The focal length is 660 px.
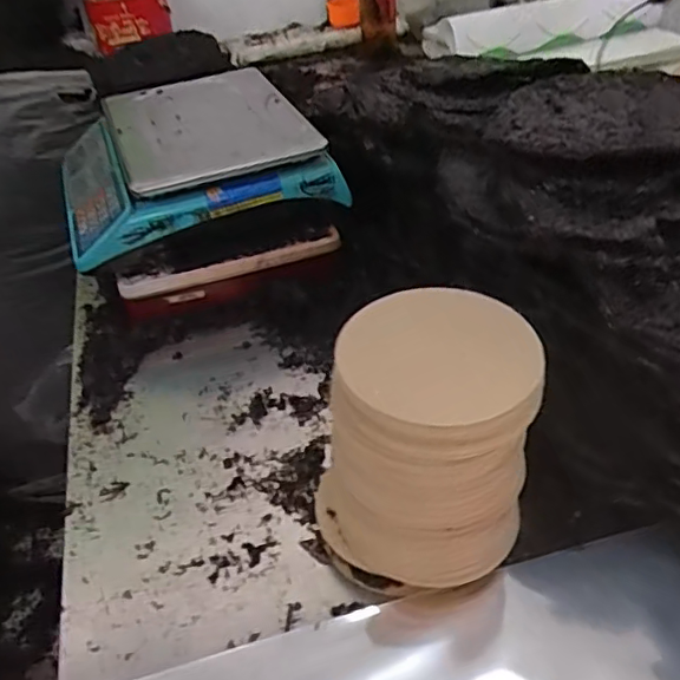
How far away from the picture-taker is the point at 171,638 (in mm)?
510

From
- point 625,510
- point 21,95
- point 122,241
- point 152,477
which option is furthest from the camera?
point 21,95

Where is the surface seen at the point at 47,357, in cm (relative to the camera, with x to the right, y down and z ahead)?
(-60.3, 3.5, 137.1)

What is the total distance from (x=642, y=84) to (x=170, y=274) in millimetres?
527

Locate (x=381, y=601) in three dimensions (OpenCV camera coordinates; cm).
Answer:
(3.3, 20.6, 52.2)

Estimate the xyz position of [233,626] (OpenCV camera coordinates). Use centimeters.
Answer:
(-8.2, 22.1, 51.2)

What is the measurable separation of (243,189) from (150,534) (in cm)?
39.1

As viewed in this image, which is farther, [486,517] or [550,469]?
[550,469]

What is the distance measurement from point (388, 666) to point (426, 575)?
2.69 inches

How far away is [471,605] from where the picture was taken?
1.755 ft

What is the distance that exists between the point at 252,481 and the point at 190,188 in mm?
339

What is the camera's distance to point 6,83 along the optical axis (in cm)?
108.5

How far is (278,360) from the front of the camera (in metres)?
0.74

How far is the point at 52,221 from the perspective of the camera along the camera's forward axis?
1170mm

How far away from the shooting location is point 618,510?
0.55 m

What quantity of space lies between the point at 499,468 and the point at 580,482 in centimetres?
14.0

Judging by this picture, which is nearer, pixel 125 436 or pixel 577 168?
pixel 577 168

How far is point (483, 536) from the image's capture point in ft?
1.60

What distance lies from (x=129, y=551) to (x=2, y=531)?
3.327 ft

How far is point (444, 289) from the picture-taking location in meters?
0.52

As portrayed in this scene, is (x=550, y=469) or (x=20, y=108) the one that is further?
(x=20, y=108)

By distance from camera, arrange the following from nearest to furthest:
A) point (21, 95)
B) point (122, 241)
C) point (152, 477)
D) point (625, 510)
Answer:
1. point (625, 510)
2. point (152, 477)
3. point (122, 241)
4. point (21, 95)

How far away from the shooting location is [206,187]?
749 mm
